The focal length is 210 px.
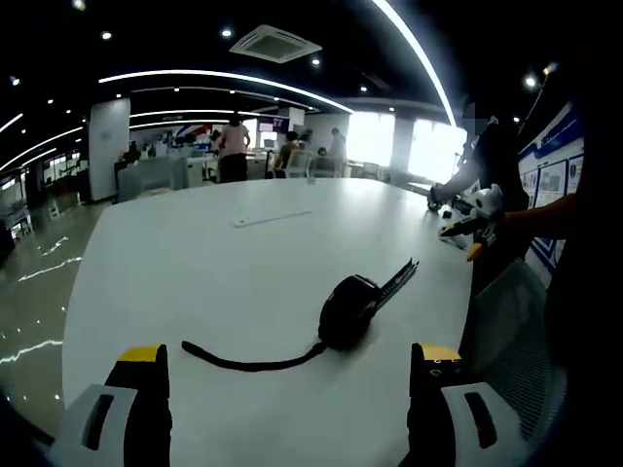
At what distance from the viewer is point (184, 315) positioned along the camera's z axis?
25.7cm

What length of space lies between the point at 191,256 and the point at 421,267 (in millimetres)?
545

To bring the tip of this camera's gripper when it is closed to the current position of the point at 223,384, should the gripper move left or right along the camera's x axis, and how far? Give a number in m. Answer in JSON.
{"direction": "left", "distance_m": 0.088}

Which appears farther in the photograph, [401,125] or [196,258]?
[401,125]

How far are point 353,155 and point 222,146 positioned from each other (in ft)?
13.032

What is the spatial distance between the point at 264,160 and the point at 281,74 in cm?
224.3

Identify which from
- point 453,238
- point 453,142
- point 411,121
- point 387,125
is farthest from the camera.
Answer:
point 387,125

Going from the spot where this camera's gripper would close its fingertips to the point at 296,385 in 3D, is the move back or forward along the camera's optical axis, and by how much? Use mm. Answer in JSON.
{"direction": "forward", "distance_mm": 77}

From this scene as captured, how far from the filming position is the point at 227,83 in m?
3.598

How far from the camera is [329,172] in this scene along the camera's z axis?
12.626ft

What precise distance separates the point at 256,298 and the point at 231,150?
294.3 centimetres

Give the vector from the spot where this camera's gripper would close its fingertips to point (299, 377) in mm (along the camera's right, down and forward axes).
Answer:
(-5, 91, 86)

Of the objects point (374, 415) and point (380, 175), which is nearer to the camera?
point (374, 415)

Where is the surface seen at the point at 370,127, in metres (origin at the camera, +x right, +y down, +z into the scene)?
(1.916, -3.239, 4.756)

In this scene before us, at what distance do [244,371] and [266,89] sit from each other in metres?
5.986

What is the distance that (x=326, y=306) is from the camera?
0.233 metres

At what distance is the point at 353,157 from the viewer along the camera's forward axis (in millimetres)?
5385

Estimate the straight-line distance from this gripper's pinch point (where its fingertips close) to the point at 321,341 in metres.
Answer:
0.151

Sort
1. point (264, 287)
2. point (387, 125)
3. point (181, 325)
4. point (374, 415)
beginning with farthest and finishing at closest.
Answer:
point (387, 125) > point (264, 287) > point (181, 325) > point (374, 415)

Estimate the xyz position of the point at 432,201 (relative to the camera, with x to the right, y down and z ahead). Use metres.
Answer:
(0.781, -0.263, 1.021)

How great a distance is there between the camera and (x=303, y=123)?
619.4 cm

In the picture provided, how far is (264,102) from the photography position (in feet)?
18.213

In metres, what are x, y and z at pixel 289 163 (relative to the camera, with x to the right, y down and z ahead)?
(-0.166, -1.283, 3.040)

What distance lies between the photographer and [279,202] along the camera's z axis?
0.809 m

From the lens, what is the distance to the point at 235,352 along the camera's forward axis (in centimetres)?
22.1

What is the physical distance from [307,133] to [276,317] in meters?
4.759
